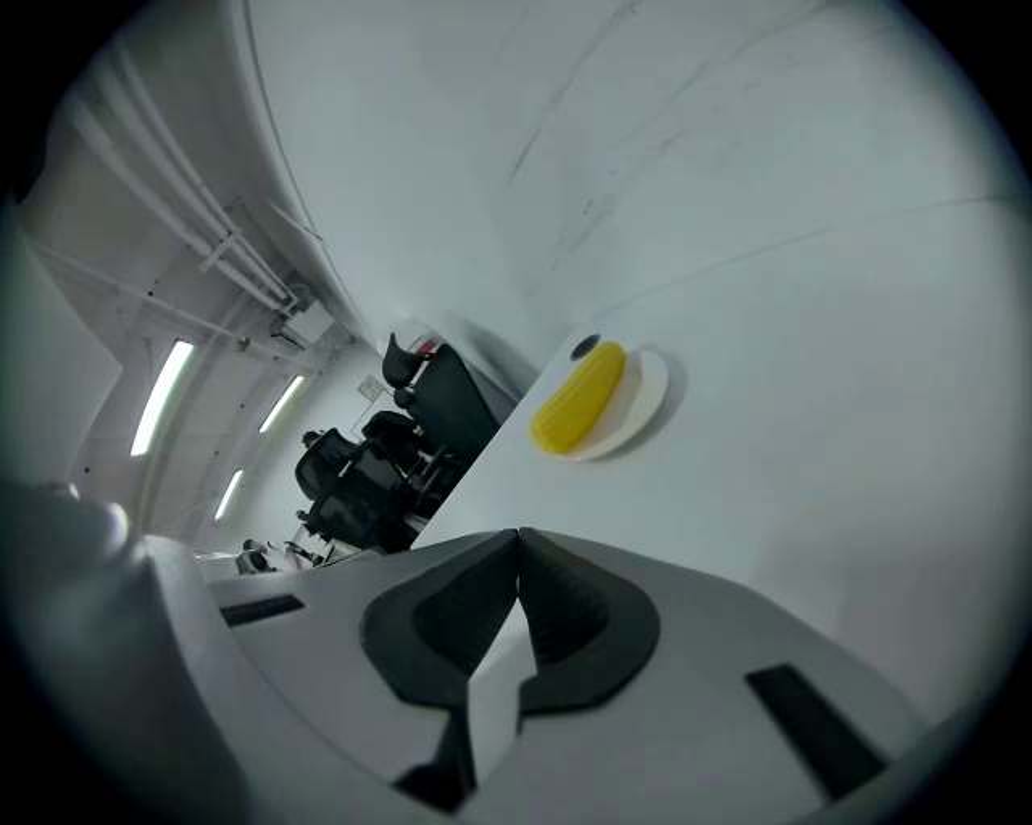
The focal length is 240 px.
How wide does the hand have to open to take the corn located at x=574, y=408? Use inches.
My estimate is 2.0 inches.
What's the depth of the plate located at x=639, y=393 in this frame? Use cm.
Its depth is about 23.4 centimetres.
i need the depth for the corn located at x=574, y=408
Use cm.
Its depth is about 25.2 centimetres.
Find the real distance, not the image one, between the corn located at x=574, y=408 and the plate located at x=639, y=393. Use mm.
roughly 68 millimetres
